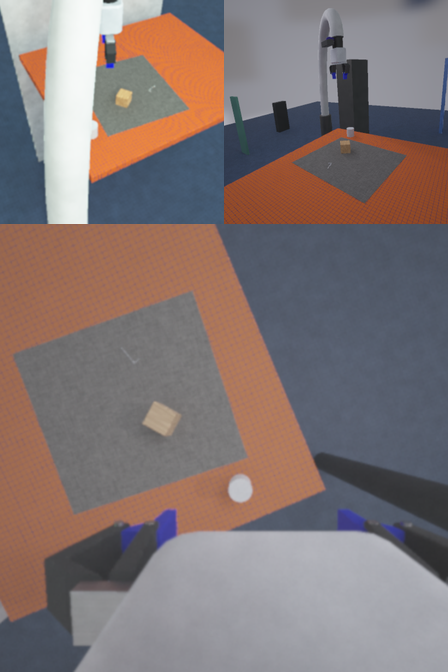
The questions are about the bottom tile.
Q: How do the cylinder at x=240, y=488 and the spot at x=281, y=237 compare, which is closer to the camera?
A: cylinder at x=240, y=488
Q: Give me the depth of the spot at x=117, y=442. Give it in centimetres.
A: 45.3
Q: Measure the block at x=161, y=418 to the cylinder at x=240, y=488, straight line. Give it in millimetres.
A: 170
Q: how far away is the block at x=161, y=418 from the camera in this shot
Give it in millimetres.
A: 404
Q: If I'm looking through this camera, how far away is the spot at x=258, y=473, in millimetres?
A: 443
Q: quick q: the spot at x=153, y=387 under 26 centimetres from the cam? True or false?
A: false
